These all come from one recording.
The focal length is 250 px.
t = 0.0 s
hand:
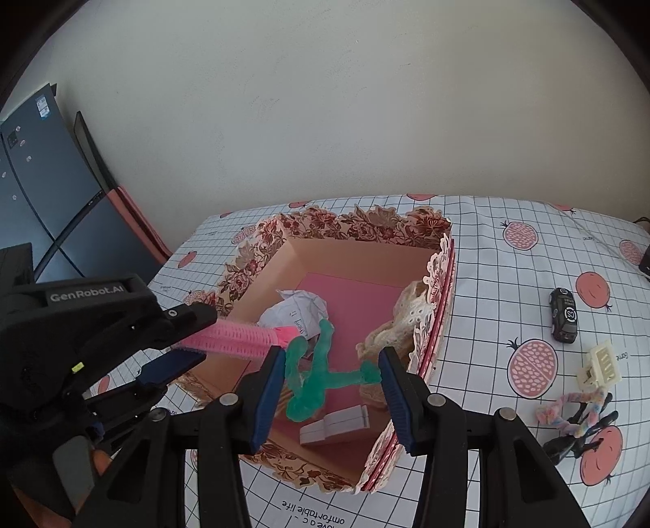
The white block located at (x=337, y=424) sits 182 mm from the camera.
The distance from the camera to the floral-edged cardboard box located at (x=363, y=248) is 300 mm.
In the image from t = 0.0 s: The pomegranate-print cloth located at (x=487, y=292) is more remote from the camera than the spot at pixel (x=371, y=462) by 162 mm.
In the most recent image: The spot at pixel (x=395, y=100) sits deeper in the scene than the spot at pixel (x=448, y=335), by 115 mm.
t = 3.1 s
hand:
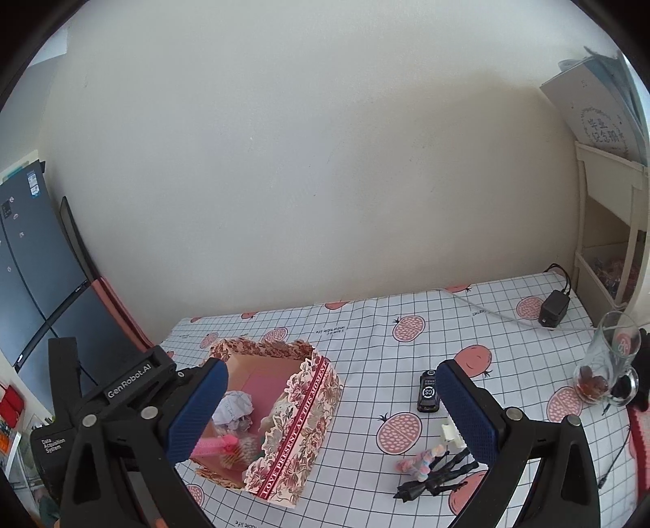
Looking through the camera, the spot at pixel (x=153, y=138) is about 541 mm away.
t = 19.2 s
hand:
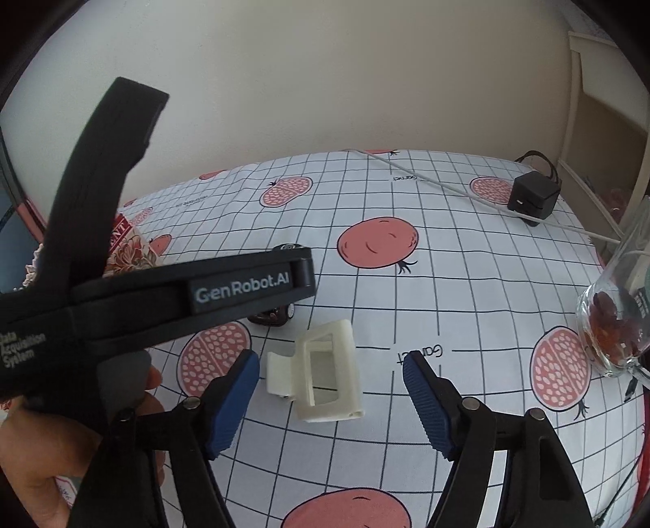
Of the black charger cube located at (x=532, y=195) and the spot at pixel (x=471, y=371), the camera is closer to the spot at pixel (x=471, y=371).
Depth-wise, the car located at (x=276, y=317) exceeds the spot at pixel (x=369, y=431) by 42 mm.
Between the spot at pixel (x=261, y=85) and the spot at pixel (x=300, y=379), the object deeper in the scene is the spot at pixel (x=261, y=85).
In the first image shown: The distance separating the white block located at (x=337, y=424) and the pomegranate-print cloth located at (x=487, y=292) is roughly 235 mm.
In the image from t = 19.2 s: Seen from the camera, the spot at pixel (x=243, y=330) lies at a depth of 180 mm.
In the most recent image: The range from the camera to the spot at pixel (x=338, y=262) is 204 mm.
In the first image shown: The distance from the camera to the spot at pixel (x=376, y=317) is 301 mm.
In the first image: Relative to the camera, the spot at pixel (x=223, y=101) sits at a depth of 487 mm.
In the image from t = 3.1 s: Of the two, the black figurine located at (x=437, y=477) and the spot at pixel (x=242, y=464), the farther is the spot at pixel (x=242, y=464).
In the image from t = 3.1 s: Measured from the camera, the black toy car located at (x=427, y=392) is 316 mm away.
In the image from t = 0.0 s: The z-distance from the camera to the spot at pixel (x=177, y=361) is 139 mm.
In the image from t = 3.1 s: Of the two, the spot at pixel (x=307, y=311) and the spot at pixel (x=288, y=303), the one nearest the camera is the spot at pixel (x=307, y=311).
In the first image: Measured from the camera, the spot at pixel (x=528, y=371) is 188 mm away.
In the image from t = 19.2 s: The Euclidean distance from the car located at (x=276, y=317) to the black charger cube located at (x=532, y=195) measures 261 mm.
